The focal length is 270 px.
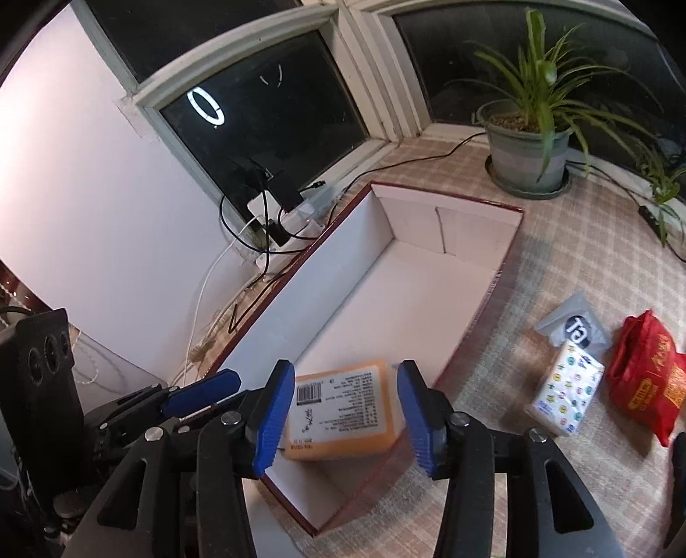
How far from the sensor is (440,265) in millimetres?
325

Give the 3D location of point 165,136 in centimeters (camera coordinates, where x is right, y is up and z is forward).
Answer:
(-25.1, 20.8, 28.7)

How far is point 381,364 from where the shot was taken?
22.9 cm

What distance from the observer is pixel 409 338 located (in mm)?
284

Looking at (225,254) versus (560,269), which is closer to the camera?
(560,269)

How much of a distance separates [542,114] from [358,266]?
299mm

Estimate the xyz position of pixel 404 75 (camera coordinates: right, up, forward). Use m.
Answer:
(0.128, 0.436, 0.446)

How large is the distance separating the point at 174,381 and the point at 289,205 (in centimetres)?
38.0

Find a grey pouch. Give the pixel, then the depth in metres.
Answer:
[572,326], 0.199 metres

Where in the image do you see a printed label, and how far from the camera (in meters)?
[344, 405], 0.217 meters

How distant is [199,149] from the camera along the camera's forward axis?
365 millimetres

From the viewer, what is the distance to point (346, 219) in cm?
30.4

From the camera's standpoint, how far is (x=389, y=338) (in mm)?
294

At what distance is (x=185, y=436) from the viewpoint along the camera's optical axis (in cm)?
6.6

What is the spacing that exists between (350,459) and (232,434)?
8.22 inches

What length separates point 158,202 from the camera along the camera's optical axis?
0.309 metres

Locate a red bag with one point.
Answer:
[651,378]

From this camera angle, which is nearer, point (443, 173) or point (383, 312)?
point (383, 312)

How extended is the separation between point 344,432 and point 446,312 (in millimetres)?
168

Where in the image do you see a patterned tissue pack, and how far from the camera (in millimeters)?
[563,396], 153 millimeters

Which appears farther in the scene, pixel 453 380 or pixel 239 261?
pixel 239 261
